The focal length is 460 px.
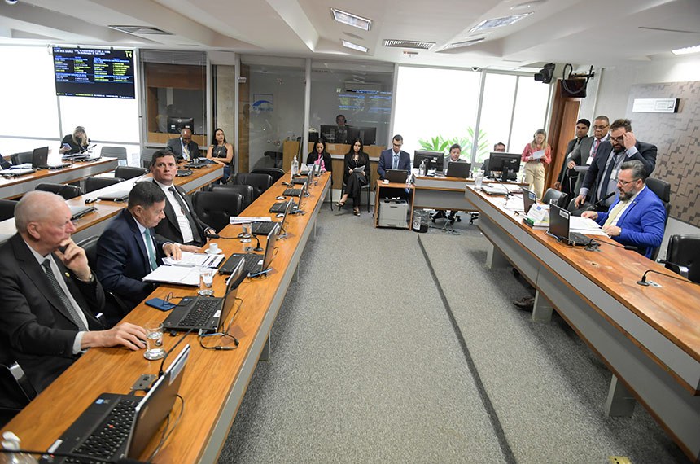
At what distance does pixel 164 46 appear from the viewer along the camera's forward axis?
815 cm

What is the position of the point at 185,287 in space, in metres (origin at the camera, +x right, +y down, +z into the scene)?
(-0.89, 0.30, 2.51)

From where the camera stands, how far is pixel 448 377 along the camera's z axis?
3178 mm

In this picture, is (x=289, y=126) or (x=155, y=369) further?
(x=289, y=126)

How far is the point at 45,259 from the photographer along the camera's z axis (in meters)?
2.08

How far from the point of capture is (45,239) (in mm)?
2037

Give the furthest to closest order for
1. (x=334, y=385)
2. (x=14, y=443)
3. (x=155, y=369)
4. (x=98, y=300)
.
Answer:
(x=334, y=385) → (x=98, y=300) → (x=155, y=369) → (x=14, y=443)

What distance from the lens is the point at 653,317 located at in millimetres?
2355

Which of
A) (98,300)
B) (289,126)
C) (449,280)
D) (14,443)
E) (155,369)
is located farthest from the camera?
(289,126)

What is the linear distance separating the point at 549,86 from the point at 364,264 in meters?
6.13

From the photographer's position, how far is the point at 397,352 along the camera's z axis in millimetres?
3469

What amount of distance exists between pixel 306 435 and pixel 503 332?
2055 millimetres

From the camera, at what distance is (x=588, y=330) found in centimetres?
313

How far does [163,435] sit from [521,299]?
380cm

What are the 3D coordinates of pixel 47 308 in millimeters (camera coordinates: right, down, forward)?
(-1305, 332, 1990)

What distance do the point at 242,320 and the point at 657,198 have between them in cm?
344

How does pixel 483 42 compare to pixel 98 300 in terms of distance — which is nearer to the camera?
pixel 98 300

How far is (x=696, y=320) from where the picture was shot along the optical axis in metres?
2.35

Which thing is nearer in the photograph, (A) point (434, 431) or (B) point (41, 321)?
(B) point (41, 321)

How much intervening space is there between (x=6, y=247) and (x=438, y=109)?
8434 mm

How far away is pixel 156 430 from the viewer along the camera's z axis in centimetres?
143

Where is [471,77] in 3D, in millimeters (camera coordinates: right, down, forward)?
(2371, -3006, 8984)

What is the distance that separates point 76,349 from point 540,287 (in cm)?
345
